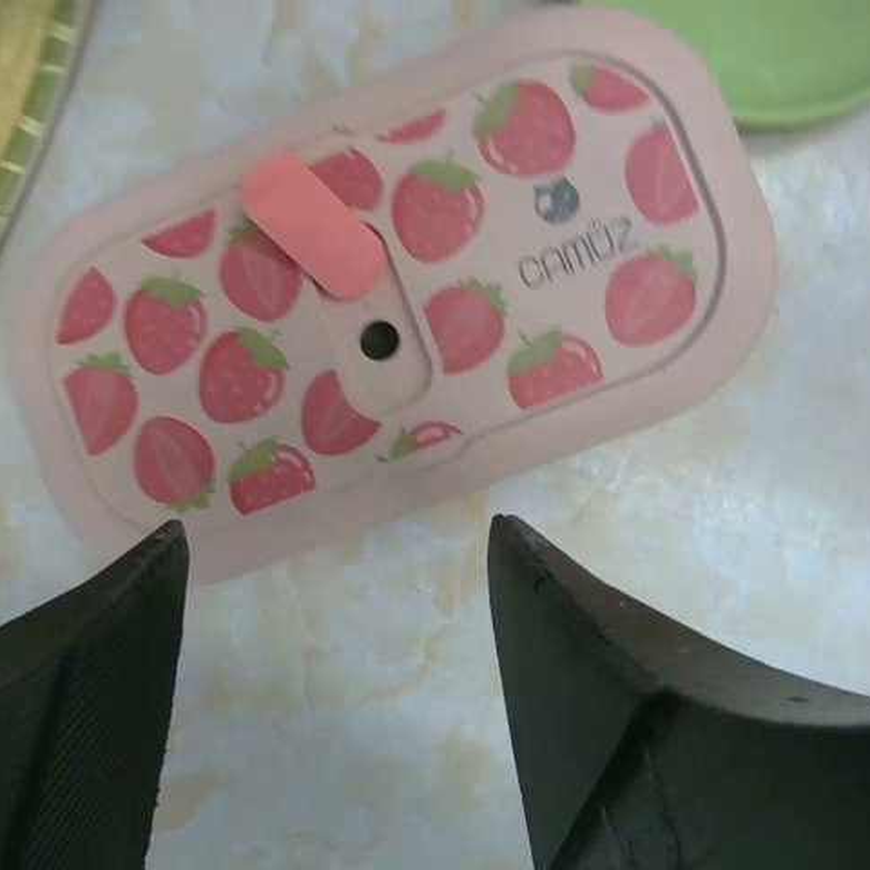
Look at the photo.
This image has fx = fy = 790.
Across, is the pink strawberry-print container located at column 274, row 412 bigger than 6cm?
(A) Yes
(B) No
(A) Yes
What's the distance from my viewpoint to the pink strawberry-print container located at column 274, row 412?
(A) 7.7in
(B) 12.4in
(A) 7.7in
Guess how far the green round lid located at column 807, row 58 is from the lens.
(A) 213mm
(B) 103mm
(A) 213mm
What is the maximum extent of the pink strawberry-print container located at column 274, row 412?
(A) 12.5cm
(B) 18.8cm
(B) 18.8cm
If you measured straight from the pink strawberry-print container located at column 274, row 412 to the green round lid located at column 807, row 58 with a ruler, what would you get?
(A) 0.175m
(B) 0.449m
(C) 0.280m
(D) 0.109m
(A) 0.175m
